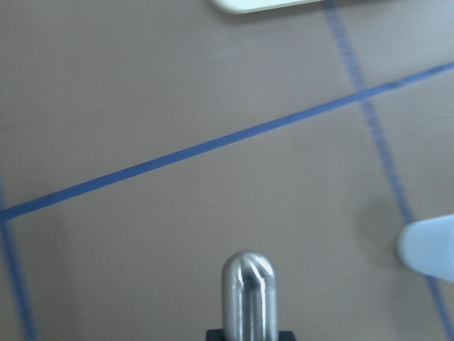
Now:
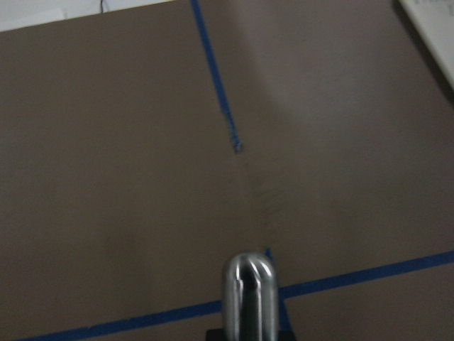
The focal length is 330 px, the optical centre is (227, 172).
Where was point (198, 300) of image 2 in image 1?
out of view
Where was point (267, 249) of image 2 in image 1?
out of view
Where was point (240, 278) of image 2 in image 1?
moved
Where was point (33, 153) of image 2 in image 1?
out of view
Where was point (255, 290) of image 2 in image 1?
moved
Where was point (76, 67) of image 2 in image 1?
out of view
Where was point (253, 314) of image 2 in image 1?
moved
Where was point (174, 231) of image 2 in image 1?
out of view
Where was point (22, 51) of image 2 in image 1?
out of view
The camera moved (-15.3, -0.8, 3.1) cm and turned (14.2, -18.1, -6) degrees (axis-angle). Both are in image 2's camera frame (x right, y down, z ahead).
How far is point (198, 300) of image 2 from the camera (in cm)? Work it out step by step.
Same point in image 1: out of view, so can't triangulate
Depth ≈ 29.5 cm
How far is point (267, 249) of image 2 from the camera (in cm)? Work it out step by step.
Same point in image 1: out of view, so can't triangulate
Depth ≈ 31.0 cm
